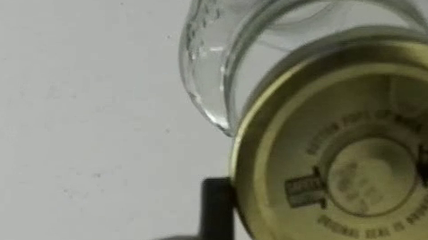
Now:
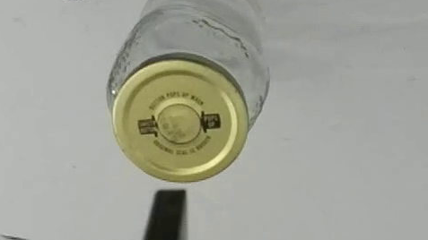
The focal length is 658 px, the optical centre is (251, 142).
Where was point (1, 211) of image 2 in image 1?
[0, 239]
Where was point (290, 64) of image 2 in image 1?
hidden
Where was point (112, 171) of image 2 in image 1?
[149, 177]
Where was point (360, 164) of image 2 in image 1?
out of view
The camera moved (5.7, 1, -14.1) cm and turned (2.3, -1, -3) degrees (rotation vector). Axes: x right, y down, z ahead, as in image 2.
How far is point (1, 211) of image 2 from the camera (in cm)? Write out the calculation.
In image 1: (0, 239)
Lens distortion: small
Without the rotation = (0, 239) rotated by (-2.3, 1, 3) degrees = (6, 252)
Shift in y = 252 - 211 = 41 px
Pixels from centre = 252 - 142 = 110 px
Depth = (focal length * move down - pixels from centre * move ahead) / shift = (658 * 1 - 110 * (-14.1)) / 41 = (658 - (-1551)) / 41 = 2209 / 41 = 53.9 cm
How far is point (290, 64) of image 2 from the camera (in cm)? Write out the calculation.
In image 1: hidden, so can't triangulate
Depth: about 48.4 cm
